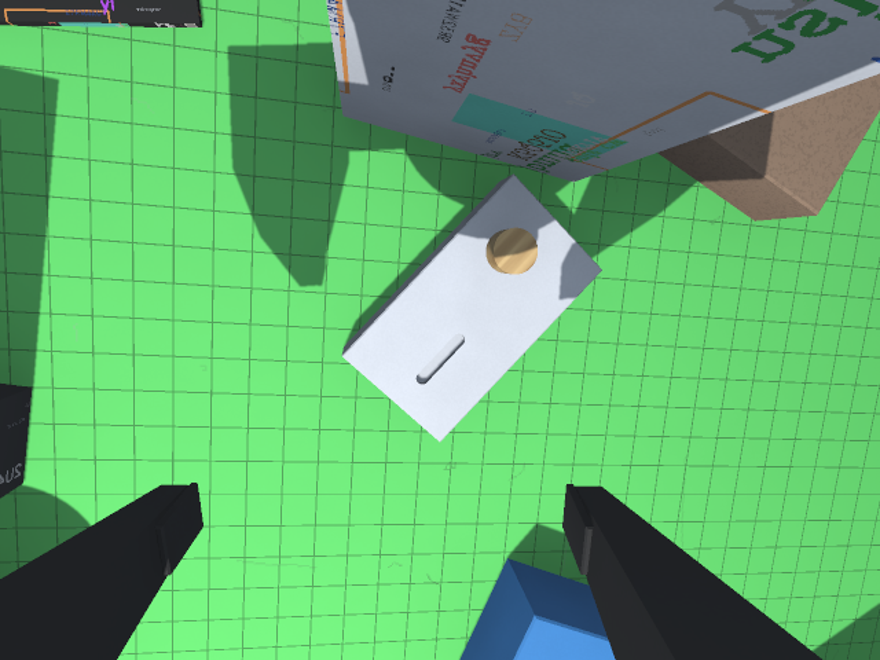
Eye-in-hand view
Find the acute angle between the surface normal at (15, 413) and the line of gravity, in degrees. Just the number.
90
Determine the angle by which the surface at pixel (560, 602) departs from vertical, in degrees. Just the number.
0
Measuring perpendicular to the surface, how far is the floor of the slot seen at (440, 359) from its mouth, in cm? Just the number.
0.3
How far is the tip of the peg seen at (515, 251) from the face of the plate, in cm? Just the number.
1.1
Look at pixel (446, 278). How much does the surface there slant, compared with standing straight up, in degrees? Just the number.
90
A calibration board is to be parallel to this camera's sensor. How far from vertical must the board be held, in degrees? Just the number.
78
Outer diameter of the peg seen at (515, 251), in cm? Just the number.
1.6
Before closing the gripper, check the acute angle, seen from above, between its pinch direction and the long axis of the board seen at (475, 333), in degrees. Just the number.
47
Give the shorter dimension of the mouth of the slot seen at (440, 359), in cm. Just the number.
0.5
